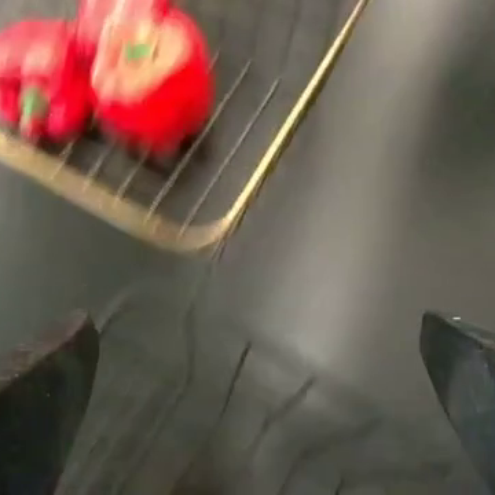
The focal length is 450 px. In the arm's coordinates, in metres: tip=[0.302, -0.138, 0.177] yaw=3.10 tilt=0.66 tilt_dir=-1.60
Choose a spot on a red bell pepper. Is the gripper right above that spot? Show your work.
Red bell pepper: pixel (150, 77)
Spot straight below the gripper: (243, 369)
Gap right in the image ≈ -0.056 m
Gap up in the image ≈ 0.171 m
Image right, in the arm's axes = (cos(yaw), sin(yaw)) = (cos(3.10), sin(3.10)) = (-0.999, 0.042)
Image up, in the arm's axes = (-sin(yaw), cos(yaw)) = (-0.042, -0.999)
Move = gap right × image right + gap up × image up = -0.056 × (-0.999, 0.042) + 0.171 × (-0.042, -0.999) = (0.049, -0.173) m
Goal = tip + move = (0.302, -0.138) + (0.049, -0.173) = (0.351, -0.311) m
Length of the move = √(0.049² + (-0.173)²) = 0.180 m
Lined up (within 0.02 m)? 0.180 ≥ 0.02, so no
